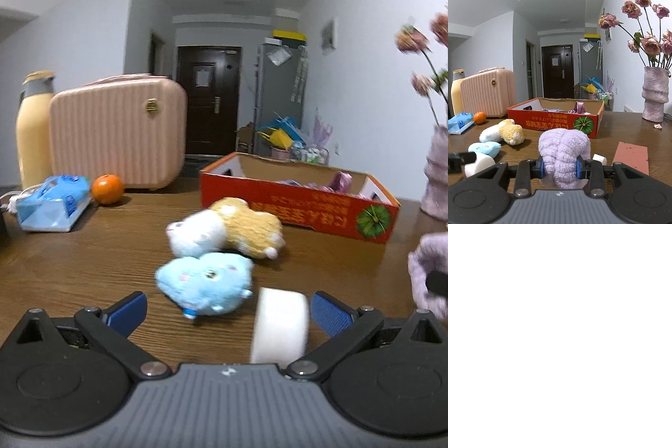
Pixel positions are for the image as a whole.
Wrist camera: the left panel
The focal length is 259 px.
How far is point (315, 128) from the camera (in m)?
2.294
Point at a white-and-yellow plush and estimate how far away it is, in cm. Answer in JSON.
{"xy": [228, 228], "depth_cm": 30.8}
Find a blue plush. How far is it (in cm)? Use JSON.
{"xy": [205, 281], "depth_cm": 21.7}
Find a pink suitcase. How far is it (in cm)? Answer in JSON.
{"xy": [118, 132], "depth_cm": 45.8}
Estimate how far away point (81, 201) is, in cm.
38.8
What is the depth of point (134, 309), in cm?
11.9
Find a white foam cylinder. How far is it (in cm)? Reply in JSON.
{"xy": [280, 327], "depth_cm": 15.2}
